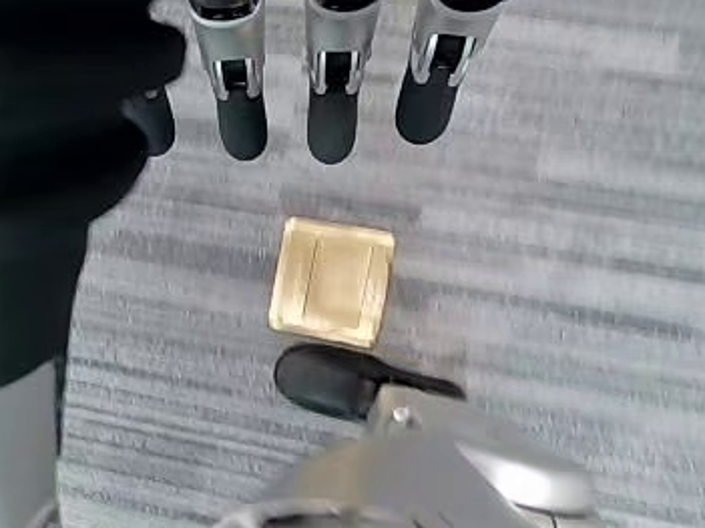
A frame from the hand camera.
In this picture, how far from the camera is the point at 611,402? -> 61.5 centimetres
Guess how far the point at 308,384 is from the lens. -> 57.6 centimetres
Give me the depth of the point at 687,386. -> 61.9 centimetres
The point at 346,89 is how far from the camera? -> 18.5 centimetres
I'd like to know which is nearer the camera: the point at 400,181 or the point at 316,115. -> the point at 316,115
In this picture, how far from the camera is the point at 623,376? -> 61.7 centimetres
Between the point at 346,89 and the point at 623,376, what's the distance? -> 52.1 centimetres
